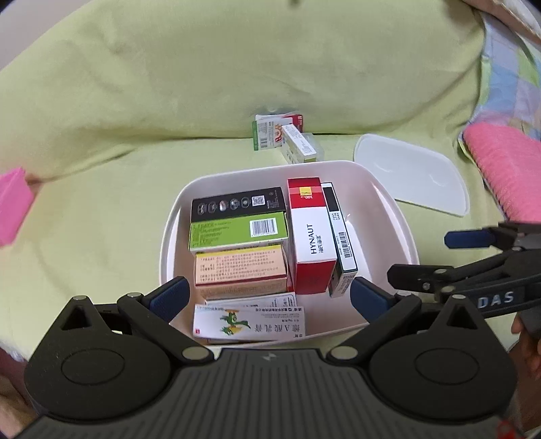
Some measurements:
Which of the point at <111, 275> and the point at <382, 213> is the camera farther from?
The point at <111, 275>, it's more distant.
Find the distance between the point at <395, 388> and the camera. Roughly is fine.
The camera is 4 cm from the point at <395, 388>.
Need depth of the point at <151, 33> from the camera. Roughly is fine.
I'd say 38 cm.
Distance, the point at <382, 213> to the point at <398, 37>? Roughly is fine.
About 42 cm, straight-line.
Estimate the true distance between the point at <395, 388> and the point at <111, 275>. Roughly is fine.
Close to 48 cm.
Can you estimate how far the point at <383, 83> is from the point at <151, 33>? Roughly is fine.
Looks like 53 cm.
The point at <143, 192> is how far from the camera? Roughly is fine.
It's about 52 cm away.
